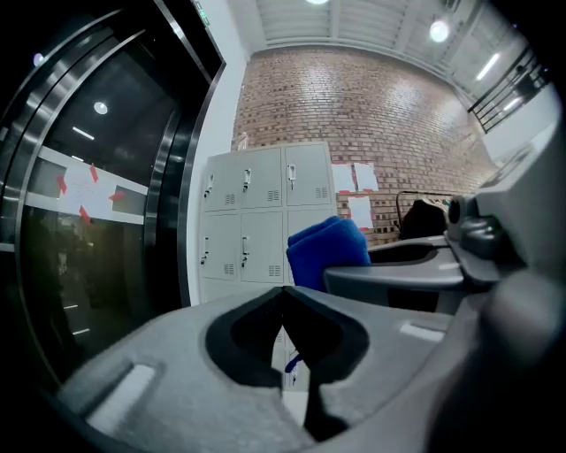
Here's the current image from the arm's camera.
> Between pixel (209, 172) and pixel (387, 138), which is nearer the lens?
Pixel (209, 172) sits closer.
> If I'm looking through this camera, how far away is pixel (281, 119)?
It's 52.2in away.
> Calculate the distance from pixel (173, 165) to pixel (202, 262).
27.4in or so.
